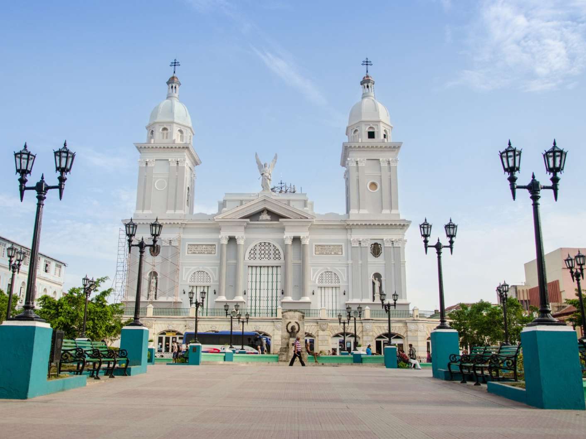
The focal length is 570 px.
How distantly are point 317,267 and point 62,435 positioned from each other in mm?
47130

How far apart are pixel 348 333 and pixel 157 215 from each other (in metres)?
20.9

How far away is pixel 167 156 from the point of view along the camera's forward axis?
2228 inches

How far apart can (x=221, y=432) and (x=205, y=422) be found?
35.4 inches

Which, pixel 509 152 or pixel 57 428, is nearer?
pixel 57 428

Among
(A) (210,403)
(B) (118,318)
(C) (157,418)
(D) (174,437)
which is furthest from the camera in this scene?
(B) (118,318)

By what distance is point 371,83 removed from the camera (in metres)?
60.7

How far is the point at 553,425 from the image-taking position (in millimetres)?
8247

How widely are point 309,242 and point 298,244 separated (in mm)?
1098

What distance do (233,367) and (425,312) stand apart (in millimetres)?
29887

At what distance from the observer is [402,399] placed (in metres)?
11.6

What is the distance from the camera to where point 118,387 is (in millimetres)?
12768

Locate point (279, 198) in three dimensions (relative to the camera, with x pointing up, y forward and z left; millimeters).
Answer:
(2157, 57455, 1388)

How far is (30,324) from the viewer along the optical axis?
10.8 metres

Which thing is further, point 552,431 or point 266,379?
point 266,379

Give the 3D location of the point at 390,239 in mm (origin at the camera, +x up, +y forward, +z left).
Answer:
(-1867, 53880, -9254)

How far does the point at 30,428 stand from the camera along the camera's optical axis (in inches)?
291

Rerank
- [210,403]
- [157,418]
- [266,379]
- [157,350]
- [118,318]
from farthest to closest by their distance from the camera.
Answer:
1. [157,350]
2. [118,318]
3. [266,379]
4. [210,403]
5. [157,418]

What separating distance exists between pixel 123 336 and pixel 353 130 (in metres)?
44.5

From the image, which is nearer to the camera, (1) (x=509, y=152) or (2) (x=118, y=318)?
(1) (x=509, y=152)

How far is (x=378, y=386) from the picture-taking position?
14.9 metres

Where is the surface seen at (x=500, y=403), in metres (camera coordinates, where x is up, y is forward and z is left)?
(-3.51, 10.86, -3.94)

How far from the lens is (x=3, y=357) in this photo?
10.5 m
